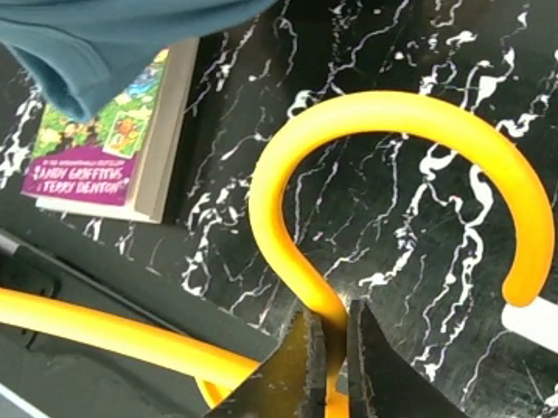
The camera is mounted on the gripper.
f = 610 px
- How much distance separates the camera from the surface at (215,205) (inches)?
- I'd estimate 21.7 inches.
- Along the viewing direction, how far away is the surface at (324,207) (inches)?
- Maybe 20.0 inches.
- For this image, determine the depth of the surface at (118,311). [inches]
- I'd say 22.3 inches.
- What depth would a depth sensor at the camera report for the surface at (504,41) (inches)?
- 18.7 inches, roughly.
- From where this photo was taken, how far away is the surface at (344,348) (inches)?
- Approximately 4.1 inches.
